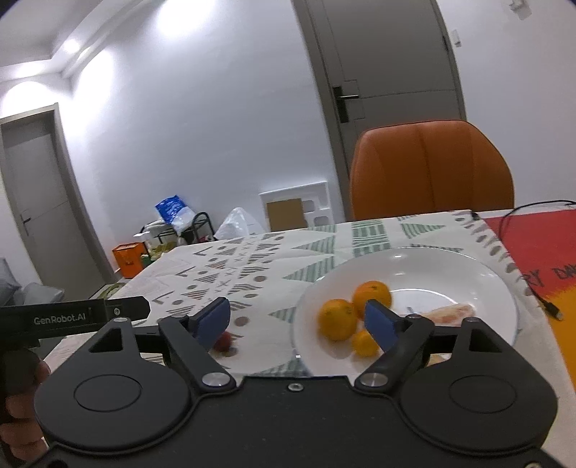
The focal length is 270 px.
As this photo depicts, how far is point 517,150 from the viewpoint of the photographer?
83.7 cm

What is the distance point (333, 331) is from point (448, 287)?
5.33 inches

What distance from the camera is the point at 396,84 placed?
134.0 cm

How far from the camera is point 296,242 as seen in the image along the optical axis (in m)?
0.48

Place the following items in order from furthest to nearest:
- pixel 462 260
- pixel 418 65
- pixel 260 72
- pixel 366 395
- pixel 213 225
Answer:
1. pixel 213 225
2. pixel 260 72
3. pixel 418 65
4. pixel 462 260
5. pixel 366 395

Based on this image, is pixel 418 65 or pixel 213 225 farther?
pixel 213 225

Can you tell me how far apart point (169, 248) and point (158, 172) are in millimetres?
636

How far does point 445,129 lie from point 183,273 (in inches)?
30.39

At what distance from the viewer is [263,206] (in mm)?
1853

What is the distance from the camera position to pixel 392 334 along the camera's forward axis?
95 millimetres

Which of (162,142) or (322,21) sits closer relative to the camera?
(322,21)

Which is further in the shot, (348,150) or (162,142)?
(162,142)

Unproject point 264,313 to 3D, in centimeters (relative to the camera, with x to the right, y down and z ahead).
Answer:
(-3.8, 9.1, 31.2)

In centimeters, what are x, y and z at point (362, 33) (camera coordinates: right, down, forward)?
(40.3, -123.6, 124.5)

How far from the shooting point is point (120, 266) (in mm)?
2333

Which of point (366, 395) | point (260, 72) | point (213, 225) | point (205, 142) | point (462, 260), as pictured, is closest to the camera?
point (366, 395)

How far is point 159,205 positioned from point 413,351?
2.05m

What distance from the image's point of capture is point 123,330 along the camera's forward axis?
7.2 cm

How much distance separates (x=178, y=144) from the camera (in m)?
1.82

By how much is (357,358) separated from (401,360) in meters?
0.17

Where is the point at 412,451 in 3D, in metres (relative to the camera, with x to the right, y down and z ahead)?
(0.021, 0.038, 0.033)

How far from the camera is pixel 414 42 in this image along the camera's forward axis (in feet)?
3.91

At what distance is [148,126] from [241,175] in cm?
92.7
